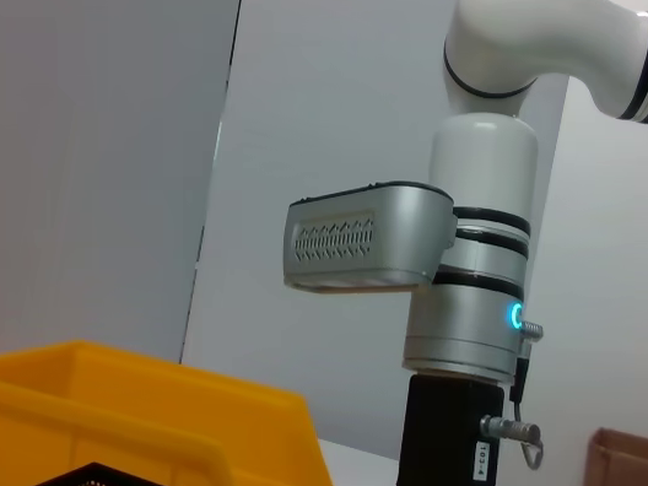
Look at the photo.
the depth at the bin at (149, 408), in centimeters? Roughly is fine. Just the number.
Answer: 53
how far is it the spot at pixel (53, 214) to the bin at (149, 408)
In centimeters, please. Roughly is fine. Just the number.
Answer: 20
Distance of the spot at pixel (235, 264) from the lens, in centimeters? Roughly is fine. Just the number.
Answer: 91
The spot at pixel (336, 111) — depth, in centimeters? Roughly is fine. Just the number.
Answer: 90
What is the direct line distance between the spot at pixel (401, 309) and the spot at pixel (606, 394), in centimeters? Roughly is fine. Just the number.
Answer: 193
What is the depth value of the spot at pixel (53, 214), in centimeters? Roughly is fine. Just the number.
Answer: 64
